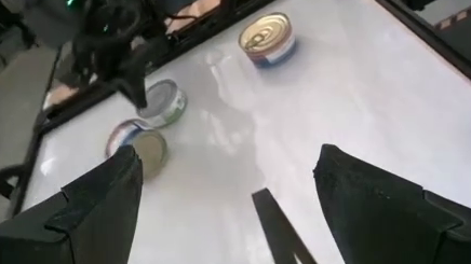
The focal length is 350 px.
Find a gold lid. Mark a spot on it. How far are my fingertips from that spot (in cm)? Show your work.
Where the fingertips would meet: at (228, 164), depth: about 11.0 cm
Gold lid: at (268, 30), depth: about 55.2 cm
Ahead = object depth - fingertip depth = 55.2 - 11.0 = 44.2 cm
Right of the fingertips: about 10.4 cm
Down from the fingertips: about -13.4 cm
Distance = sqrt(ahead^2 + right^2 + down^2) = sqrt(44.2^2 + 10.4^2 + (-13.4)^2) = 47.3 cm
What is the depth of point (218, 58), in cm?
65.2
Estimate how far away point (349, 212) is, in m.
0.085
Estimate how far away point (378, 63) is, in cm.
45.3
